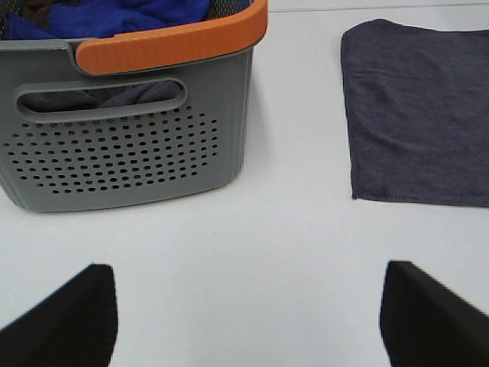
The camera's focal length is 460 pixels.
Operator: Is the grey perforated basket near x=142, y=153 less than 20 inches from the gripper's fingertips? Answer yes or no.
Robot: yes
